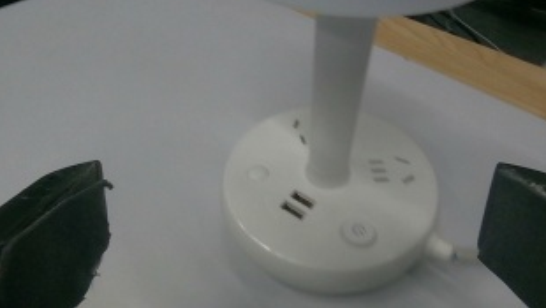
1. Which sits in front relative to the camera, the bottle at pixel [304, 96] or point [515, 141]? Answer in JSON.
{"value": null}
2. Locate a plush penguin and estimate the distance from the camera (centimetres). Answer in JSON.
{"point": null, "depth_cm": null}
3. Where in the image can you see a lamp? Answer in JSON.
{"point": [332, 199]}
